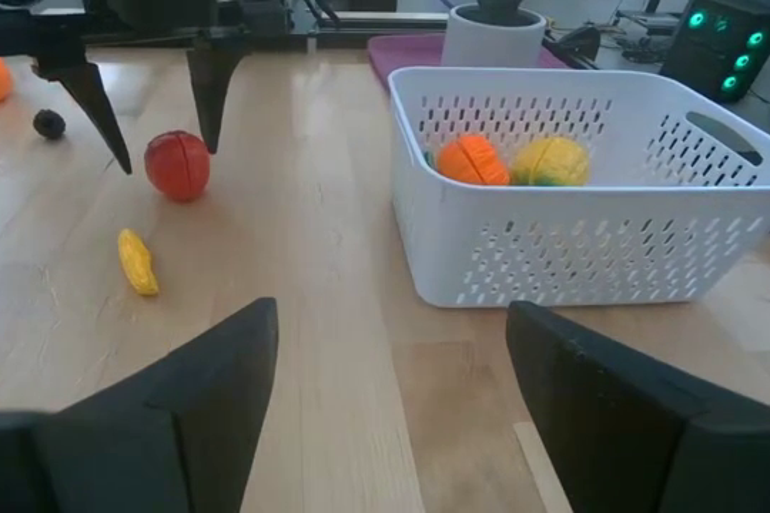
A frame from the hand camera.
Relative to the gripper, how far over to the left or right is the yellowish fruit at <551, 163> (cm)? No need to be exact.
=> 13 cm right.
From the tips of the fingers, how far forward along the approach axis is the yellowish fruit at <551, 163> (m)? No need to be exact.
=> 0.21 m.
